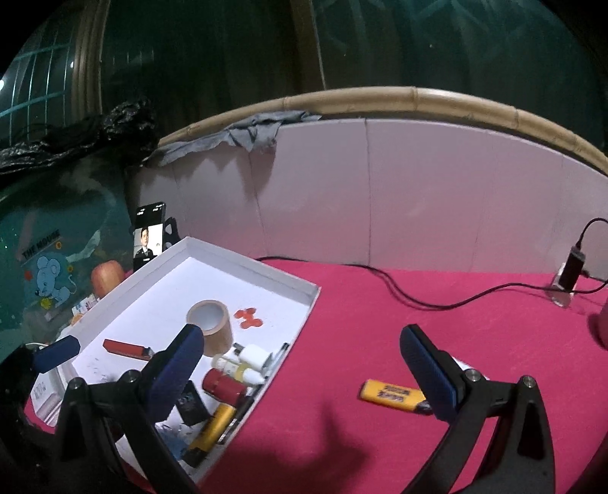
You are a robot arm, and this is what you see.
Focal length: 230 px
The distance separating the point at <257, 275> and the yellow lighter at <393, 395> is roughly 251 millimetres.
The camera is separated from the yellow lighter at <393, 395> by 187 millimetres.
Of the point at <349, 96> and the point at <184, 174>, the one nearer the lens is the point at <349, 96>.
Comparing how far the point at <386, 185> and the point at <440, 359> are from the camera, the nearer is the point at <440, 359>.
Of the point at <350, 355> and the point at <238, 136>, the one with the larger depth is the point at <238, 136>.
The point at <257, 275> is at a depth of 351 millimetres.
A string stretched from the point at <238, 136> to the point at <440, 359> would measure 408 millimetres.
